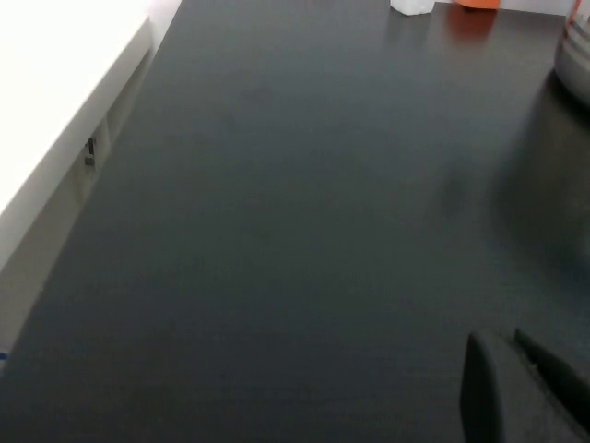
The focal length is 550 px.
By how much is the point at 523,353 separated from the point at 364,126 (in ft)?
0.93

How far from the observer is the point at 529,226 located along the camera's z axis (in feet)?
0.97

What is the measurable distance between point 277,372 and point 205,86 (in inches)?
9.75

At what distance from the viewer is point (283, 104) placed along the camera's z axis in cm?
38.1

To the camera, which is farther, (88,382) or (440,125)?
(440,125)

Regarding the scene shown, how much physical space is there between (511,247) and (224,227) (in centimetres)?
14.3

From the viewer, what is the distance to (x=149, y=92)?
0.38 metres

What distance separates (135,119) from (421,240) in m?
0.19

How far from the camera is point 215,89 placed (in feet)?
1.28

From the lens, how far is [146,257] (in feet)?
0.82

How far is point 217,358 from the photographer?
21.1cm

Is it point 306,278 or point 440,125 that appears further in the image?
point 440,125

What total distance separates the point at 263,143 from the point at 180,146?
0.05 metres

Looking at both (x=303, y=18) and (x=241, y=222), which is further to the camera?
(x=303, y=18)

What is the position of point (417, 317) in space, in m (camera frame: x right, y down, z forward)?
(0.053, 0.038, 0.236)

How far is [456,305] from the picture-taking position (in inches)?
9.64

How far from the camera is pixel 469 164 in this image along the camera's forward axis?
0.34m

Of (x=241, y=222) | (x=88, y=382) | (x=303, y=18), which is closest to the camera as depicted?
(x=88, y=382)

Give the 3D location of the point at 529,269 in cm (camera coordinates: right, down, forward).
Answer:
(11.4, 2.0, 26.8)

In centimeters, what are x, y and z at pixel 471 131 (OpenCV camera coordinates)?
(12.0, -6.5, 37.4)

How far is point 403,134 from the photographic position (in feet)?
1.19

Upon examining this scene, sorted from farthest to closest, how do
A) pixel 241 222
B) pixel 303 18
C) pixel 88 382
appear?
pixel 303 18
pixel 241 222
pixel 88 382

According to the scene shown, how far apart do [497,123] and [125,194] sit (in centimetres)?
25.3
